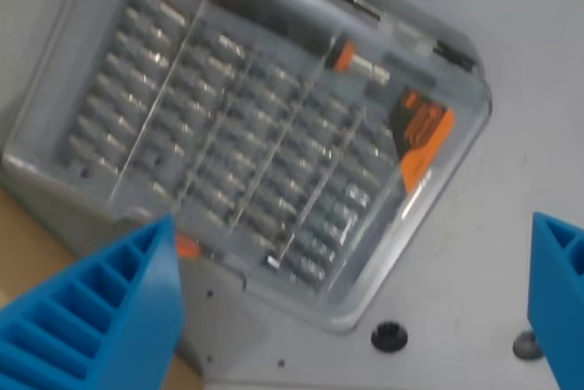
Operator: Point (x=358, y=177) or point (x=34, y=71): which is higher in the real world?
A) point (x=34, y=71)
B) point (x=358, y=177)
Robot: B) point (x=358, y=177)
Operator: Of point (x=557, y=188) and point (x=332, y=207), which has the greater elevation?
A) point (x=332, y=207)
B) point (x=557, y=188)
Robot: A) point (x=332, y=207)
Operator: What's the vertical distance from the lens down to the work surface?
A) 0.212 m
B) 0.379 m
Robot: B) 0.379 m
